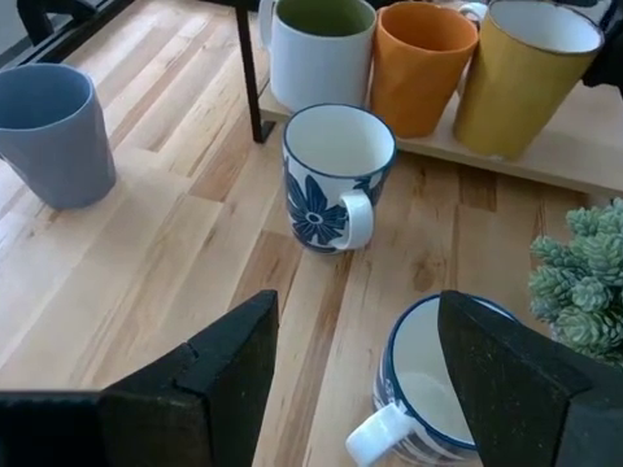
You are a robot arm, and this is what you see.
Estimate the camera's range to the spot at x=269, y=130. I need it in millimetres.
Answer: 474 mm.
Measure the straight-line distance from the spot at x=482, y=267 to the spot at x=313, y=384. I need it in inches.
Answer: 7.5 in.
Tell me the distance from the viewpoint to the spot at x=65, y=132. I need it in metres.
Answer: 0.327 m.
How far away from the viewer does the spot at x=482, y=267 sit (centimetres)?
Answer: 38.3 cm.
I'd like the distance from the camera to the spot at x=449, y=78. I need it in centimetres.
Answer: 35.9 cm.
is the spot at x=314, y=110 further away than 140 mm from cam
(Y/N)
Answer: Y.
